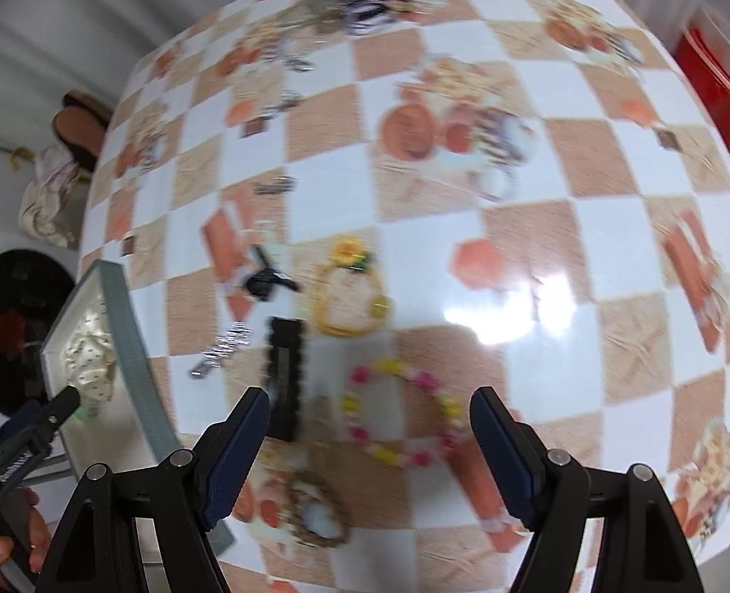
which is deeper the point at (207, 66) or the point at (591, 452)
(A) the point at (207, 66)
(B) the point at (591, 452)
A
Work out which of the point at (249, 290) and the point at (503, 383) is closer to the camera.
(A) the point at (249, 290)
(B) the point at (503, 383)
B
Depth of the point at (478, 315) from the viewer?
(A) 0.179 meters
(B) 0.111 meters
A
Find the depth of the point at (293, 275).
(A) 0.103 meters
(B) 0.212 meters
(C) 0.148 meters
B
